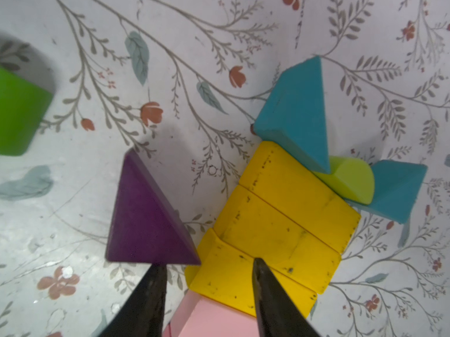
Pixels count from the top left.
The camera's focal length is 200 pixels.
In a straight line, how far is the lime half-cylinder at (x=352, y=181) from the fingertips (millimeters)? Return JSON.

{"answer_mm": 91}

Hey, is the purple triangle at (x=147, y=226) within 20 mm of your fingertips right now? Return JSON.

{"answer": false}

Quick one: gripper-relative move to the pink block at (x=216, y=321), all three components (millimeters)? Return JSON. Positive means left and up and forward.

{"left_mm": -3, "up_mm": -41, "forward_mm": -1}

